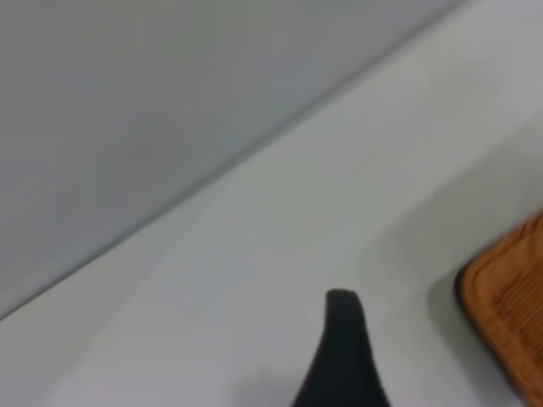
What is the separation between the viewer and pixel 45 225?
587 millimetres

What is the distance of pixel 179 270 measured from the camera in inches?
26.20

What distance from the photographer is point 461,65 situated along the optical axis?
0.72 m

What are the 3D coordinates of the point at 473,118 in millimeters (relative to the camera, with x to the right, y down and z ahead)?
(262, -122, 697)

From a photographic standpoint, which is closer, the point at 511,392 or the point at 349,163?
the point at 511,392

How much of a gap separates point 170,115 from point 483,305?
0.38m

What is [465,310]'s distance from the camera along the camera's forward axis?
2.025ft

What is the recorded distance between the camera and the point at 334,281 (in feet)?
2.10

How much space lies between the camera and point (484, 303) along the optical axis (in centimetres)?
51.3

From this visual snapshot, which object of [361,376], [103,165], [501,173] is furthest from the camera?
[501,173]

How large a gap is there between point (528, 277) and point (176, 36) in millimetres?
435

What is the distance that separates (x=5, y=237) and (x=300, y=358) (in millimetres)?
355

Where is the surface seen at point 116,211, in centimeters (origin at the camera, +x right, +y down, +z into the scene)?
(-19.9, 0.2, 64.5)

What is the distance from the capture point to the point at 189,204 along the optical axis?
69.6 cm

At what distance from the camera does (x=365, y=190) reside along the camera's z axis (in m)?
0.68

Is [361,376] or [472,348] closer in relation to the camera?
[361,376]

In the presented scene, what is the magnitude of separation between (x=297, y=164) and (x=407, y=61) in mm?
218

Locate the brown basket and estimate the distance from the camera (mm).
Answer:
(509, 315), 547 mm
